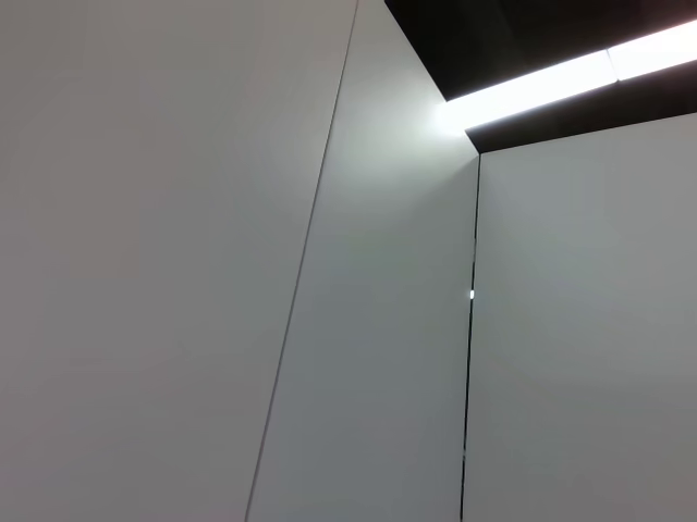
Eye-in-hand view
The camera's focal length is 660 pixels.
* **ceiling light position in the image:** [566, 76]
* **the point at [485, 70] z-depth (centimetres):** 279.8
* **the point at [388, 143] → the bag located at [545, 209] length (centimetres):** not in this picture
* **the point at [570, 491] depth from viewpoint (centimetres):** 85.7
